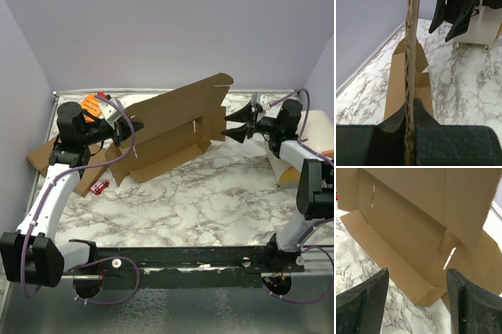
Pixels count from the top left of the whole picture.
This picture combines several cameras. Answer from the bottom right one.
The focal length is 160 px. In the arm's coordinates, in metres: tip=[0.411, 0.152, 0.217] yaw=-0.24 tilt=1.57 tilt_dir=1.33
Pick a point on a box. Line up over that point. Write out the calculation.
Box: at (408, 225)
Going straight down, the gripper lands at: (409, 330)
Offset right in the image ≈ -0.013 m
Offset up in the image ≈ 0.175 m
Image right, in the arm's axes = (cos(yaw), sin(yaw)) = (cos(-0.24), sin(-0.24)) = (0.971, -0.238)
Image up, in the arm's axes = (-sin(yaw), cos(yaw)) = (0.238, 0.971)
Move = offset right × image right + offset up × image up = -0.013 × (0.971, -0.238) + 0.175 × (0.238, 0.971) = (0.029, 0.173) m
Target = tip + move = (0.411, 0.152) + (0.029, 0.173) = (0.440, 0.325) m
Length of the move = √(0.029² + 0.173²) = 0.175 m
Lined up already (within 0.02 m)? 0.175 ≥ 0.02, so no
